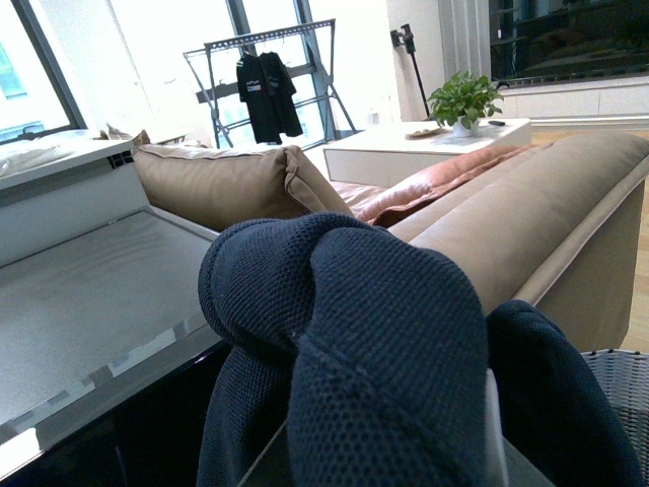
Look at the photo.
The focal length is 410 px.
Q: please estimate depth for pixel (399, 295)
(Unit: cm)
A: Roughly 6.2 cm
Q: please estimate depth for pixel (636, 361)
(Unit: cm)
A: Roughly 70.3 cm
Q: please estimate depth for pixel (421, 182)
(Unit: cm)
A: Roughly 103.5 cm
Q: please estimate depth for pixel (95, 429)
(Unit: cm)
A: Roughly 23.2 cm
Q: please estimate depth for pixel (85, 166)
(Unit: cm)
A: Roughly 65.7 cm
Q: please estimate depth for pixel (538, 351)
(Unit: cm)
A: Roughly 11.8 cm
